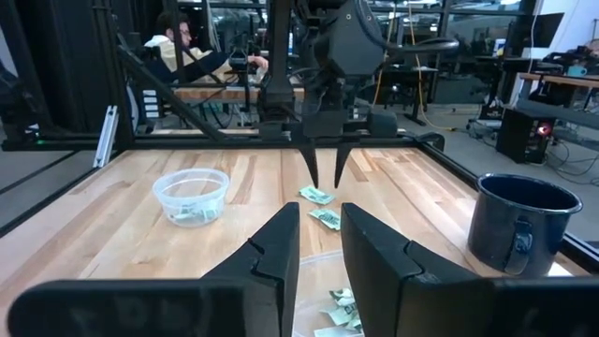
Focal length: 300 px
Measured in 3D, the distance from point (15,238) to point (269,168) is 15.8 inches.
From the camera's viewpoint, the closer of point (447,247) and point (269,168) is point (447,247).
Point (418,274) lies at a distance from point (250,81) of about 65.9 inches.
In camera coordinates, point (418,274) has a depth of 2.4 inches.
Point (299,180) appears at a camera distance of 22.8 inches.
Between point (15,238) and point (250,81), the more distant from the lens is point (250,81).
